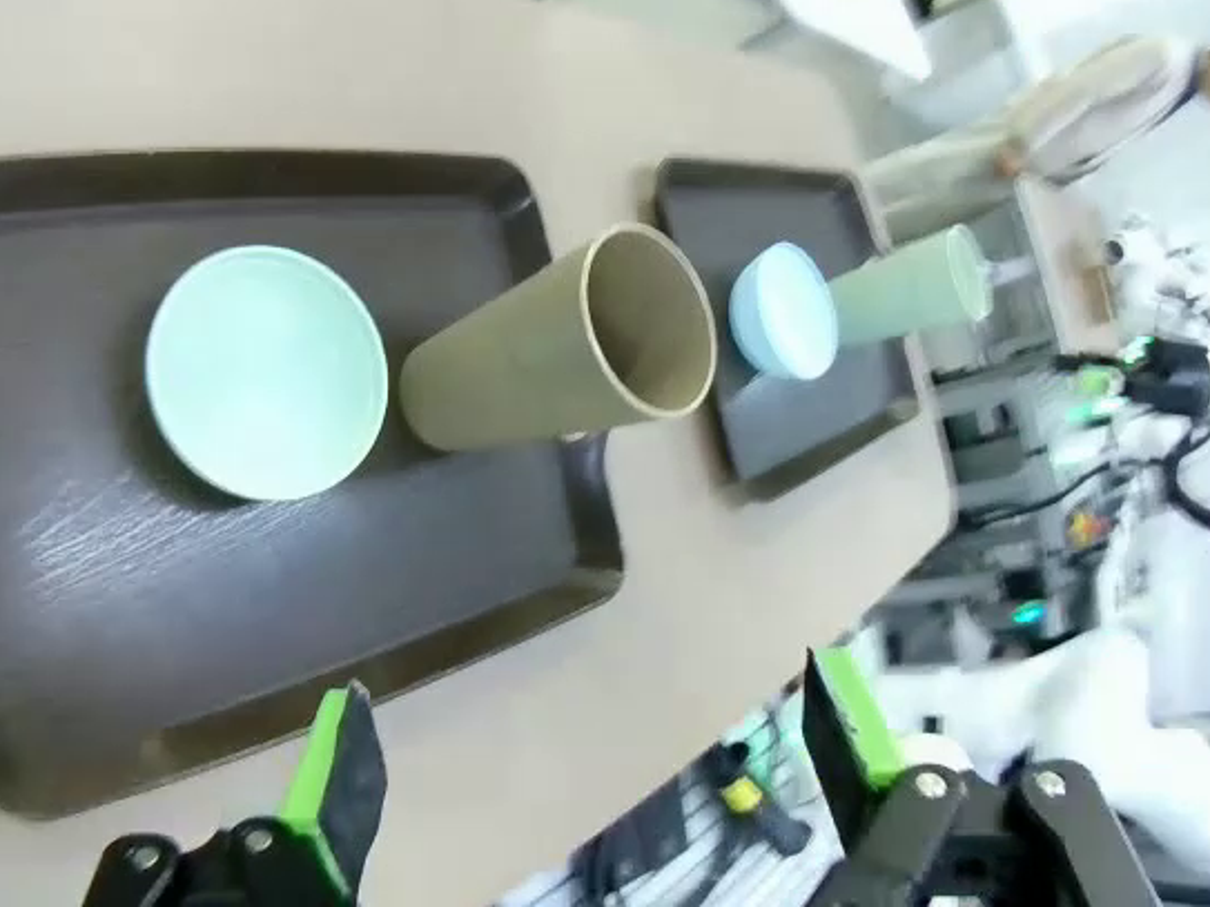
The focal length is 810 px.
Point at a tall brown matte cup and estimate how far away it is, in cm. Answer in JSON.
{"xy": [522, 373], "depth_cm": 36.4}
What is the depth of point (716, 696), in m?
0.59
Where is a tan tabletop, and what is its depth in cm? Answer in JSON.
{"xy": [745, 571], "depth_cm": 64.4}
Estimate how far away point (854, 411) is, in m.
0.79
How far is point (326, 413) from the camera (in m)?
0.38
